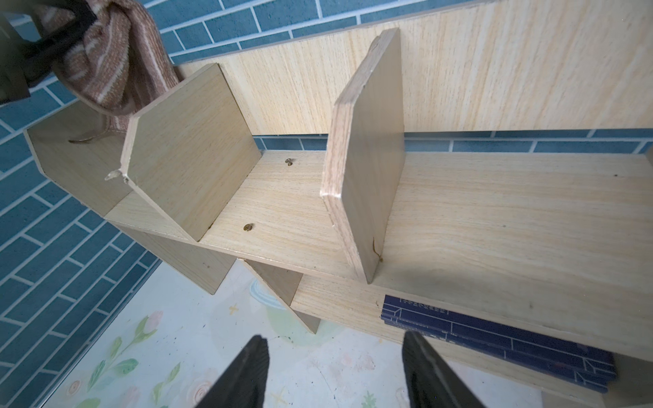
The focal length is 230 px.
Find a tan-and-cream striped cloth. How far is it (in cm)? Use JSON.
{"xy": [116, 71], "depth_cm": 21.3}
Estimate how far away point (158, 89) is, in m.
0.236
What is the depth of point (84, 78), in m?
0.206
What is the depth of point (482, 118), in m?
0.192
